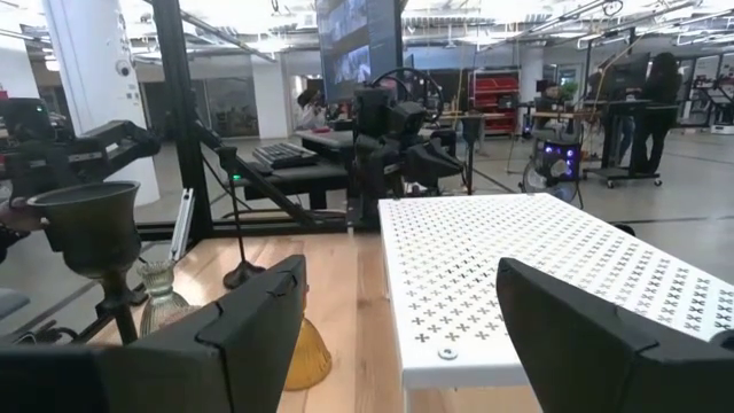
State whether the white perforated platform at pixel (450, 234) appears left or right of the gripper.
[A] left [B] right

[B]

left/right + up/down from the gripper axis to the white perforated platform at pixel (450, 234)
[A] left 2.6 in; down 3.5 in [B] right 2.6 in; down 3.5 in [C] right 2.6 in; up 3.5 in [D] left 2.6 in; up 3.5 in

[B]

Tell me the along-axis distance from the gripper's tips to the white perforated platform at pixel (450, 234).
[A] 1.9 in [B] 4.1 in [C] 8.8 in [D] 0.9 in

[C]

